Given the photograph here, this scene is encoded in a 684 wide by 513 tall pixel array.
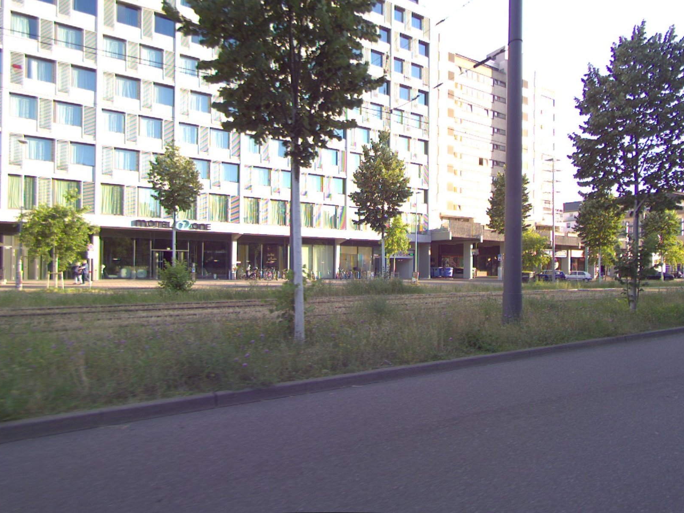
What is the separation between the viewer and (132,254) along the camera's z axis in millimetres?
77239

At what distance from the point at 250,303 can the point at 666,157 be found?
1147 cm

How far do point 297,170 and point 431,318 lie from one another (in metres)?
3.86

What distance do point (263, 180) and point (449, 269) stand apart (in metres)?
26.2

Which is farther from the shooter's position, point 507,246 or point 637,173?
point 637,173

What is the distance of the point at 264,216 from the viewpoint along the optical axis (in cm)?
3973

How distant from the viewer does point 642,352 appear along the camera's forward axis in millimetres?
7144

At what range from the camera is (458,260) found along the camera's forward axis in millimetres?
61567

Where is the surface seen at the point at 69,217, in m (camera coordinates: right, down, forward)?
(-16.20, -2.21, 24.63)

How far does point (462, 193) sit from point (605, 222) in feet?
134

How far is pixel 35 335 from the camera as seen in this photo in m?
6.31

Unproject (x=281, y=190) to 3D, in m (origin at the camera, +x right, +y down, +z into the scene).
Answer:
(-5.90, -6.17, 40.61)

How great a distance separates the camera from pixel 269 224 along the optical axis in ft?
131

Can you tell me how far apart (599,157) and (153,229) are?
3409 centimetres

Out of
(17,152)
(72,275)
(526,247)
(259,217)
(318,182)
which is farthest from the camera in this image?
(526,247)

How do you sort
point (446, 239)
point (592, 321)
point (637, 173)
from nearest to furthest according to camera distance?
point (592, 321) → point (637, 173) → point (446, 239)

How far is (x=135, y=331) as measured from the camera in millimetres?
6652

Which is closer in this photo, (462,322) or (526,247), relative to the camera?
(462,322)

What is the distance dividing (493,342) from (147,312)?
25.8ft

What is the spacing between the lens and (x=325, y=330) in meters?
6.63

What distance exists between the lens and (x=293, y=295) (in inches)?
250

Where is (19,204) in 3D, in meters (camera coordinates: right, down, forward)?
(-19.13, -2.97, 24.54)

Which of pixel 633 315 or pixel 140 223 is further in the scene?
pixel 140 223
